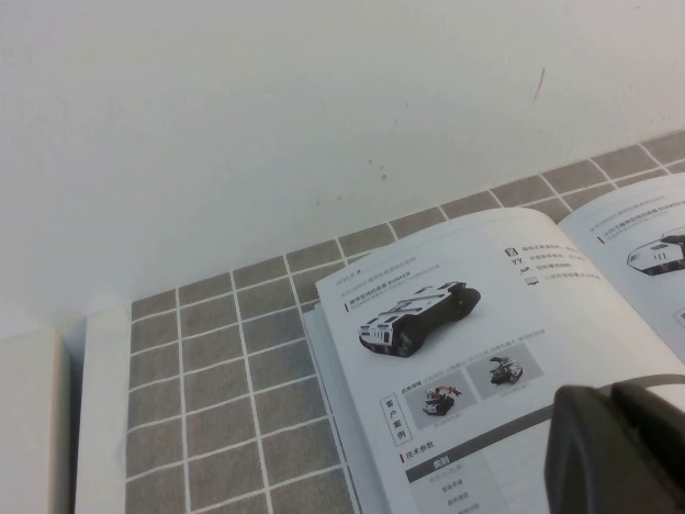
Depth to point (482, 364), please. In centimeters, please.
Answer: About 41.1 centimeters.
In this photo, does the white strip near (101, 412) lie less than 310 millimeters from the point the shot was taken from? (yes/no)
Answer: No.
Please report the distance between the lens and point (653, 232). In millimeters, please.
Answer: About 484 millimeters.
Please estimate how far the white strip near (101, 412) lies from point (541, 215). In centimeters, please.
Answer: About 35.9 centimeters.
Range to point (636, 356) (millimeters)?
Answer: About 389 millimeters.
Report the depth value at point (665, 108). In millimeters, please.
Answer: About 606 millimeters.
